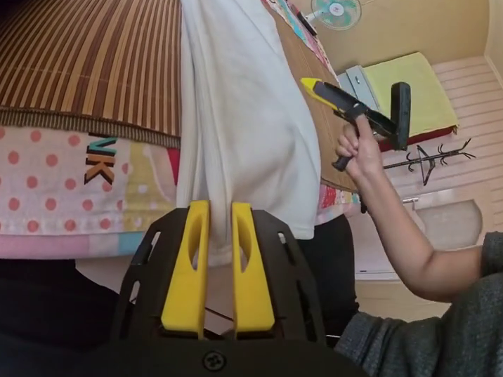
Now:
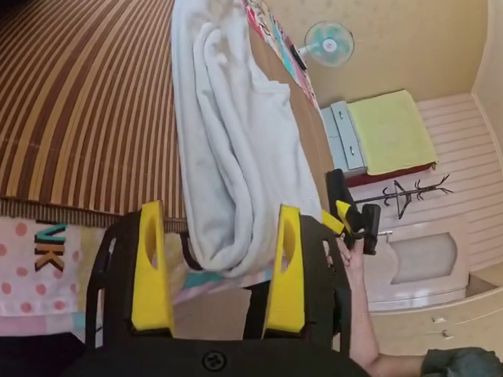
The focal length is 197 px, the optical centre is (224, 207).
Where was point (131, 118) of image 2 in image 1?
[166, 60]
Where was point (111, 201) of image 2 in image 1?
[156, 121]
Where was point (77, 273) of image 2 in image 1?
[126, 187]
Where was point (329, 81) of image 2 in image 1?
[341, 45]
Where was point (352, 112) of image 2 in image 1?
[368, 77]
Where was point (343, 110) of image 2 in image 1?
[359, 75]
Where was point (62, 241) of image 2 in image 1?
[113, 153]
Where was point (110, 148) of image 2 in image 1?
[151, 81]
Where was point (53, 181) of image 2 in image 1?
[103, 102]
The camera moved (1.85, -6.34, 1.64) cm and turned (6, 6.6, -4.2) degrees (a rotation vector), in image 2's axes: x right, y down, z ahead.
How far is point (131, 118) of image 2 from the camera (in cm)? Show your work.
In image 1: (166, 60)
Lens distortion: too large to triangulate
Depth ≈ 17.9 cm
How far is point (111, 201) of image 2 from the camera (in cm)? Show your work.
In image 1: (156, 121)
Lens distortion: too large to triangulate
Depth ≈ 15.3 cm
